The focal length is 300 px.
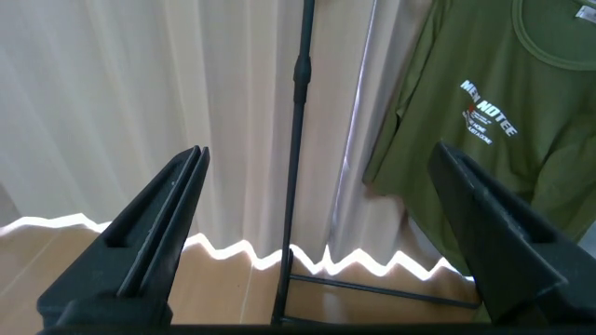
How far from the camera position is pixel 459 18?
478 mm

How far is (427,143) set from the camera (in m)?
0.611

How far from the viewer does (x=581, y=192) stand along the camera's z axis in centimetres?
40.9

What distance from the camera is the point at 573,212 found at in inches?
16.89
